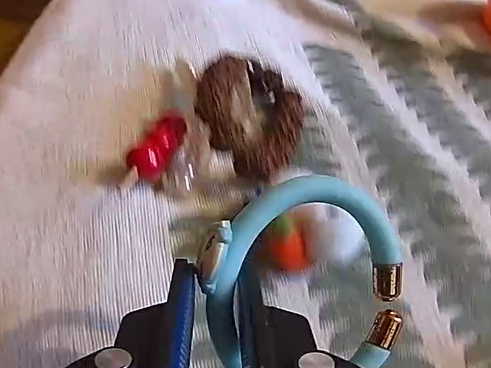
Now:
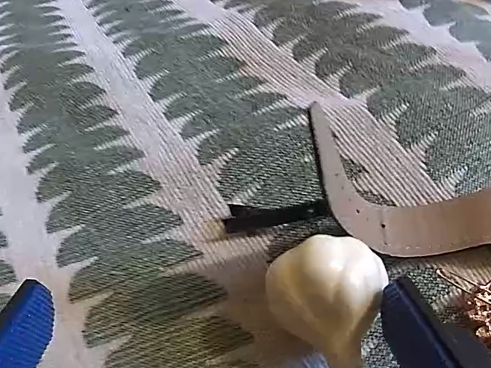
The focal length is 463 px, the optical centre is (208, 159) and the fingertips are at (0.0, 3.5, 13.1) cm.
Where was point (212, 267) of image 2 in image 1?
out of view
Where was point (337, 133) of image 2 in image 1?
out of view
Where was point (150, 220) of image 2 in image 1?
out of view
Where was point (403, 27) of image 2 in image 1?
out of view
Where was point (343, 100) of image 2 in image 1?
out of view
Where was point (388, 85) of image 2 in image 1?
out of view
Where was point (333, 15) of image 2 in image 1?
out of view
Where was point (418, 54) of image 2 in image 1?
out of view
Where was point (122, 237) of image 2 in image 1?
[490, 324]
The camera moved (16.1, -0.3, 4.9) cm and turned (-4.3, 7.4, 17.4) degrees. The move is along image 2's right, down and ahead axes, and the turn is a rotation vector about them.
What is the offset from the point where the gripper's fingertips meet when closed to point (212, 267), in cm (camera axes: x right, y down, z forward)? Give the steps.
Same point in image 1: out of view, so can't triangulate
Estimated depth: about 14.7 cm
Right of the camera = (x - centre x) * depth / focal length = (212 - 208) * 14.7 / 463 = 0.1 cm
Down from the camera = (y - centre y) * depth / focal length = (267 - 159) * 14.7 / 463 = 3.4 cm
Offset = (right, down, depth) - fingertips = (0.1, 3.4, 14.7) - (0.0, 3.5, 13.1) = (0.1, -0.1, 1.6) cm
If I closed now, would that point be between the fingertips? no
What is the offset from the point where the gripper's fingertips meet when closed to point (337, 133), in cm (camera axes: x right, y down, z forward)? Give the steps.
Same point in image 1: out of view, so can't triangulate
Estimated depth: about 16.4 cm
Right of the camera = (x - centre x) * depth / focal length = (337 - 208) * 16.4 / 463 = 4.6 cm
Down from the camera = (y - centre y) * depth / focal length = (133 - 159) * 16.4 / 463 = -0.9 cm
Offset = (right, down, depth) - fingertips = (4.6, -0.9, 16.4) - (0.0, 3.5, 13.1) = (4.6, -4.4, 3.3) cm
If I closed now, would that point be between the fingertips? no
